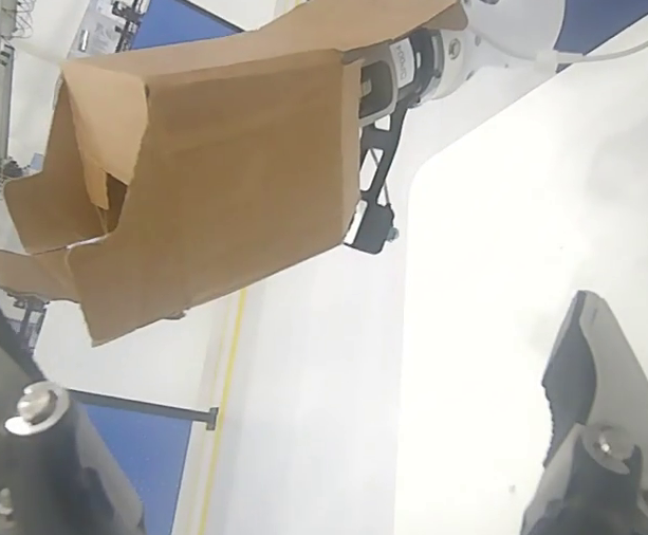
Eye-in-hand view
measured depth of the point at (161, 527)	284 centimeters
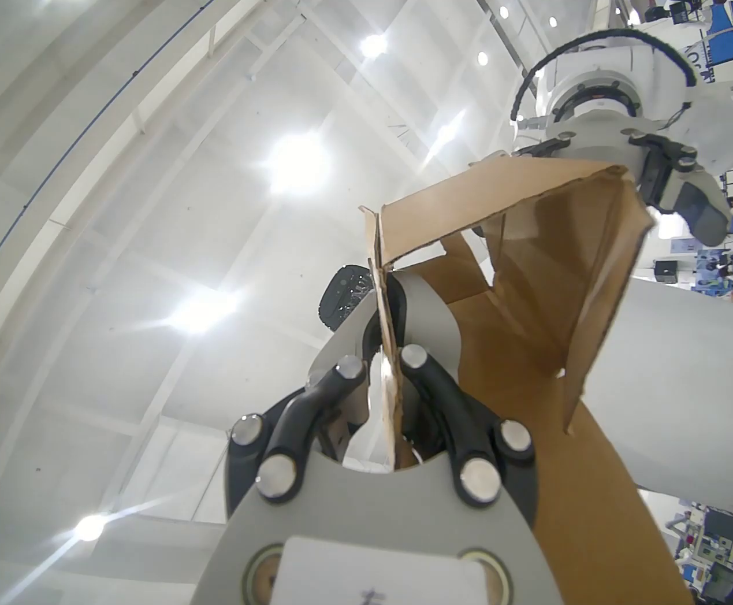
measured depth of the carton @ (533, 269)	15 centimeters
